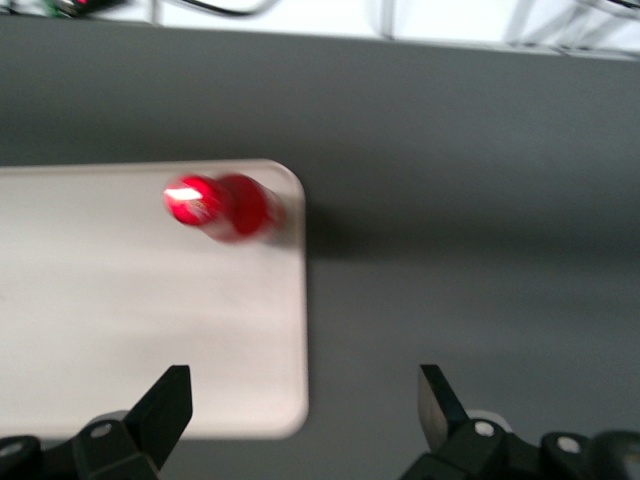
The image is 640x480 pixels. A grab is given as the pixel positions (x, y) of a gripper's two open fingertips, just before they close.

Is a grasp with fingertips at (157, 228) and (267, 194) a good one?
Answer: Yes

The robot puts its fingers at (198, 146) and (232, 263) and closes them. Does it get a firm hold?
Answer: Yes

